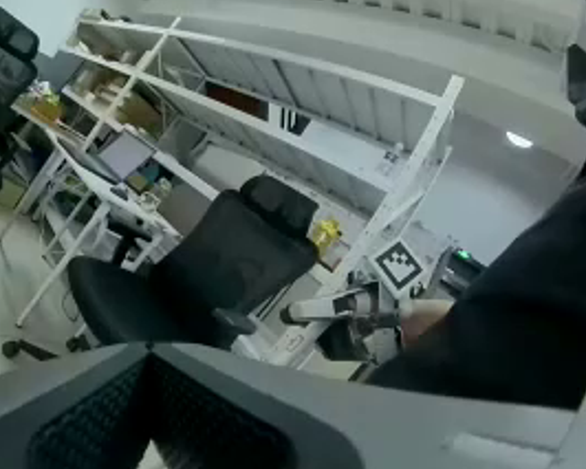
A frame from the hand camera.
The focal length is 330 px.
Query: What is the distance between the surface at (340, 181) and the surface at (80, 258), measured point to point (m)? Round it.
Result: 1.3
Query: between the surface at (340, 181) and the surface at (80, 258) which is further from camera
Result: surface at (340, 181)
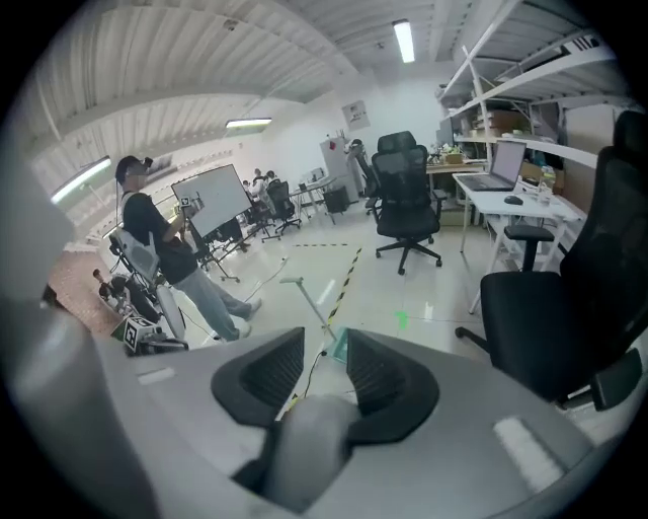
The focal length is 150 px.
Query: What is the distance between the surface at (239, 336) and the surface at (306, 303), measured point to point (m)? Round it.
Result: 0.7
Query: between the surface at (310, 210) and the surface at (457, 296) which is further from camera
Result: surface at (310, 210)
